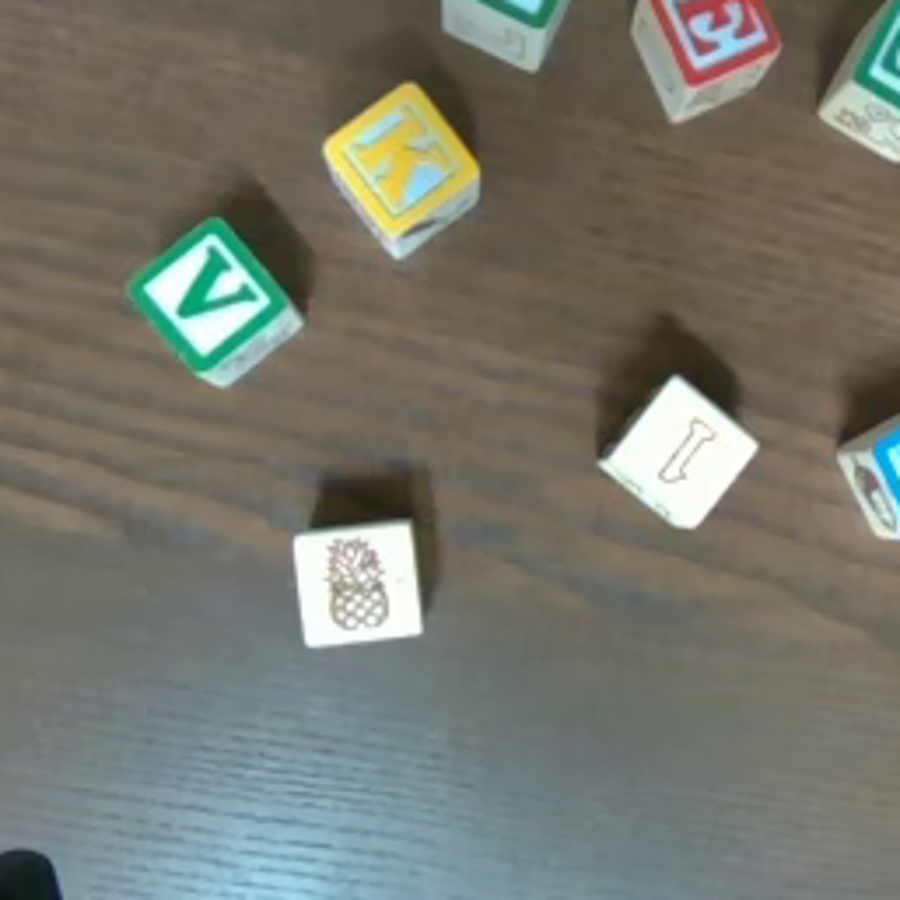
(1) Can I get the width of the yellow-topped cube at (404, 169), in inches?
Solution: ~1.2 in
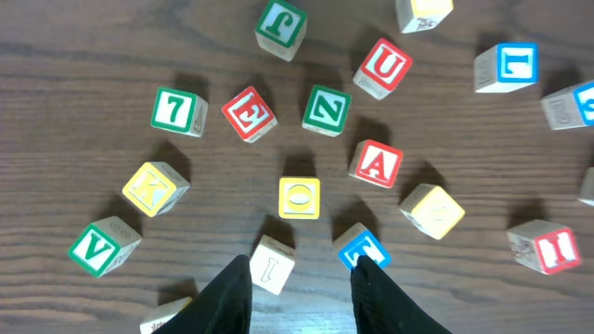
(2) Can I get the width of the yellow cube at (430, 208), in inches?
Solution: ~1.5 in
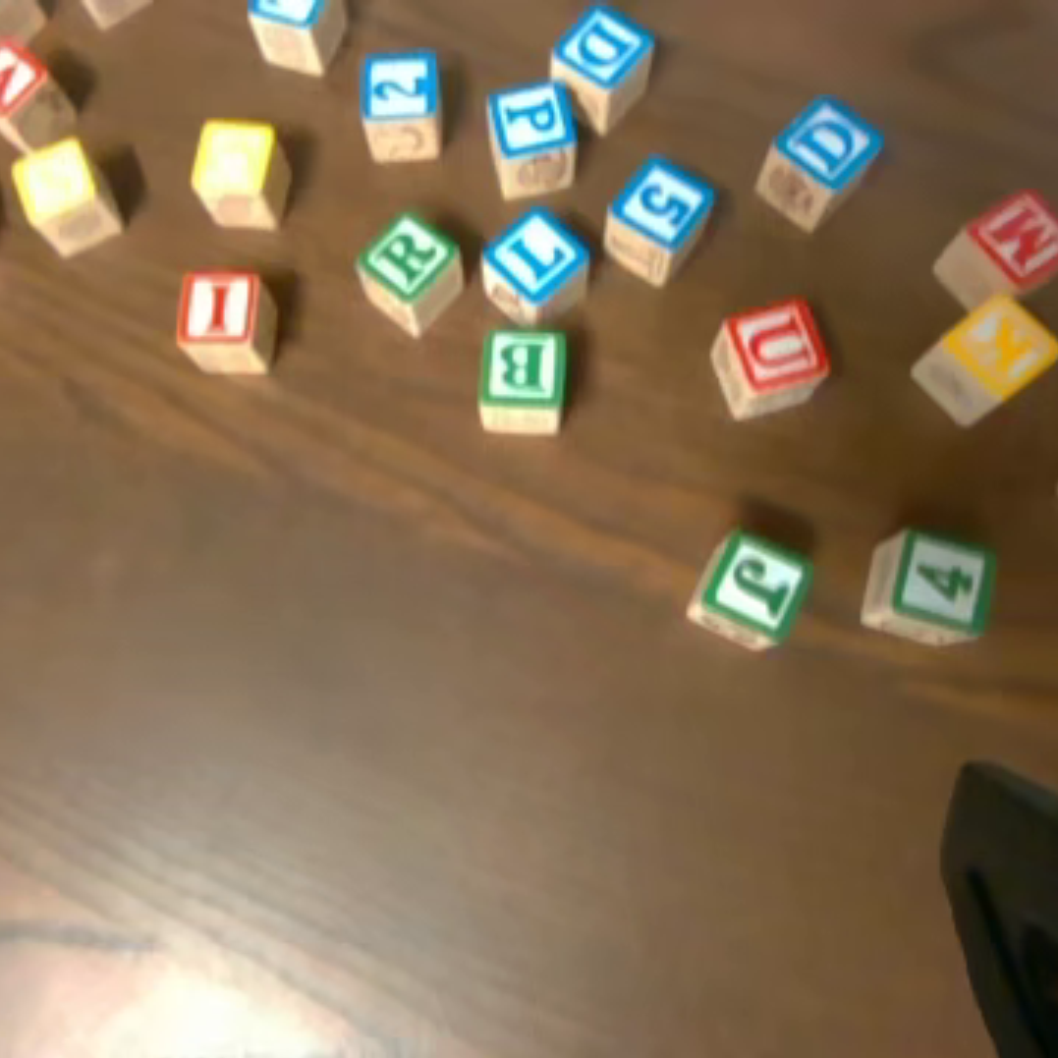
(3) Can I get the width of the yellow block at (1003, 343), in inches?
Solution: ~1.2 in
